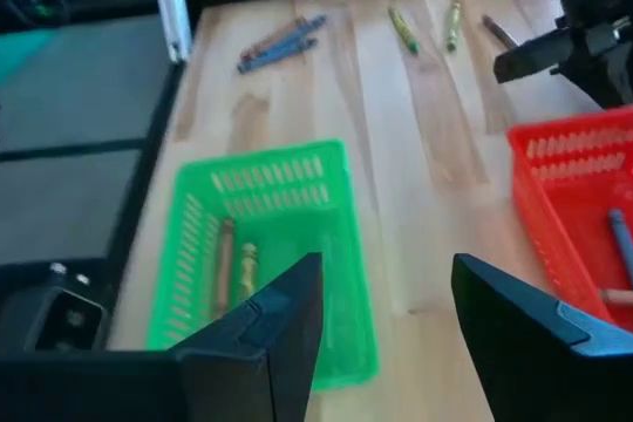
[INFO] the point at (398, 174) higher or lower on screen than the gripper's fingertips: higher
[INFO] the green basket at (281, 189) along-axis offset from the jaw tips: 16.6 cm
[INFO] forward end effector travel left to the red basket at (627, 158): 16.9 cm
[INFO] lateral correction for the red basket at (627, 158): right
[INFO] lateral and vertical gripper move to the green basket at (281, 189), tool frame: 6.6 cm to the left, then 2.7 cm down
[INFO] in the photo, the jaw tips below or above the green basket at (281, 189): below
